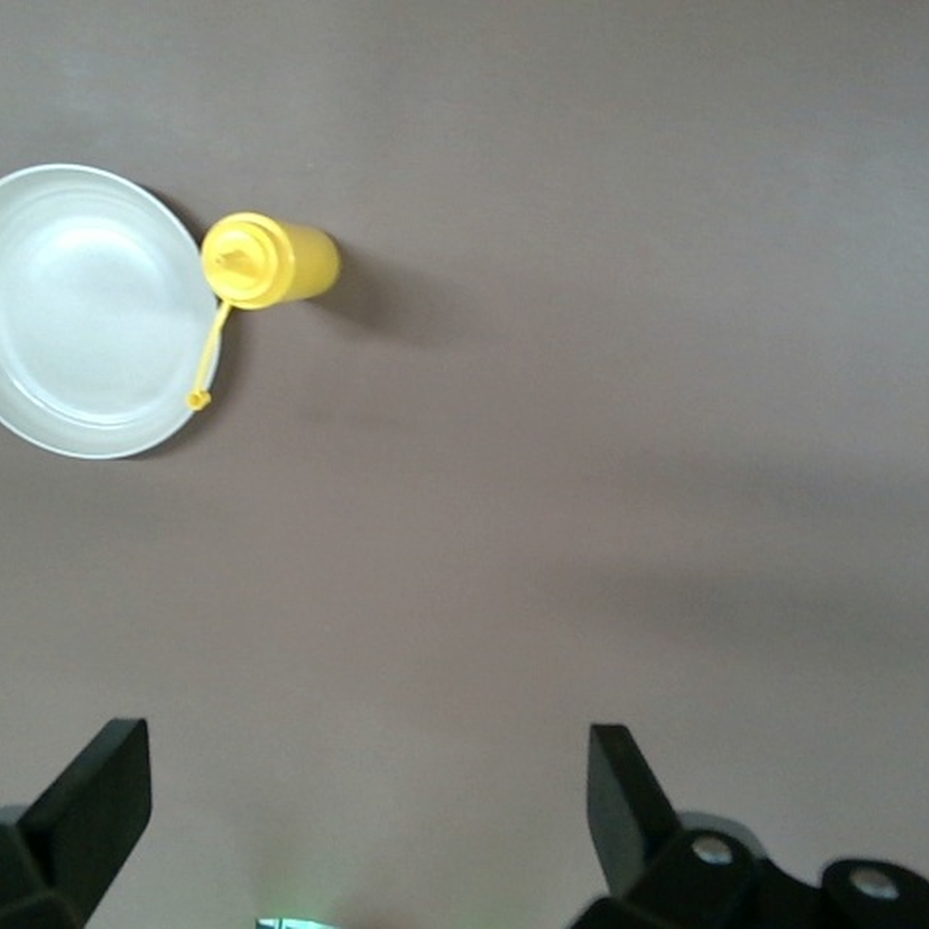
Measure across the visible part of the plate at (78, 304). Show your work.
Real span ≈ 19.6 cm
Opposite edges: (39, 446), (106, 174)
Span in pixels = √((106 - 39)² + (446 - 174)²) = 280 px
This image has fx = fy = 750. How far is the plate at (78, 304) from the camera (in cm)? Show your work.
Distance = focal length × real span / span in pixels = 750 × 19.6 / 280 = 52.5 cm
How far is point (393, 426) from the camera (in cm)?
53.1
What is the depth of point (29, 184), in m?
0.493
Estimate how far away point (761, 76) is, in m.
0.455
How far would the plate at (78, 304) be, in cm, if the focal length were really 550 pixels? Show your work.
Distance = focal length × real span / span in pixels = 550 × 19.6 / 280 = 38.5 cm
